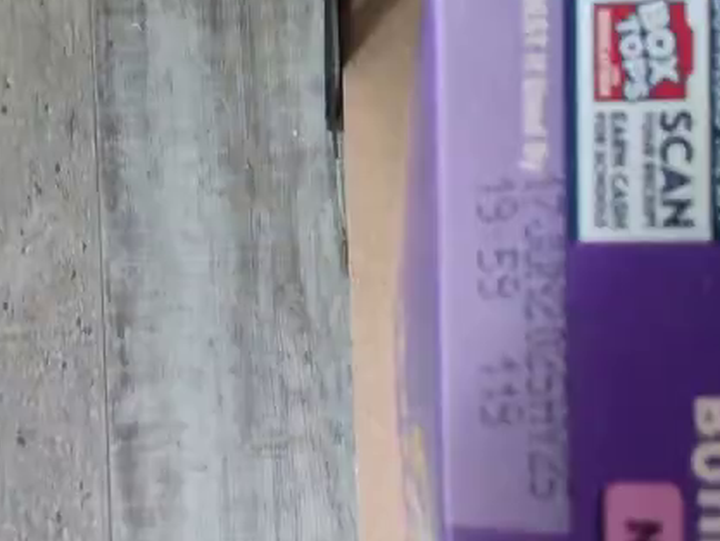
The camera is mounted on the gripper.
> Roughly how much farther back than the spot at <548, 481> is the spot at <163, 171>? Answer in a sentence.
Depth difference is 0.275 m.
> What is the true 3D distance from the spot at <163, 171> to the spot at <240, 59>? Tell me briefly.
Roughly 0.050 m.
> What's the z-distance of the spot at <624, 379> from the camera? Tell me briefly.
Maybe 0.103 m.
